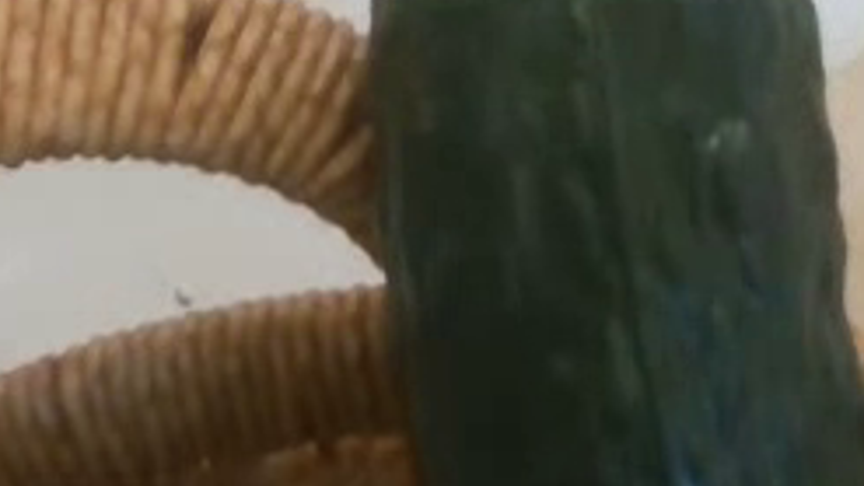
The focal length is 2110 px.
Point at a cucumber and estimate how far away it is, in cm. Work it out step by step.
Pixel: (613, 239)
Endpoints: (409, 417), (853, 353)
Apparent span = √((853 − 409)² + (417 − 353)²) = 449 px
Physical span ≈ 3.8 cm
Distance from the camera = focal length × physical span ÷ apparent span = 2110 × 3.8 ÷ 449 = 17.9 cm
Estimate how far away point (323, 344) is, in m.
0.232
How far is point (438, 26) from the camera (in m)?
0.181
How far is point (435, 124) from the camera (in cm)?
18.3
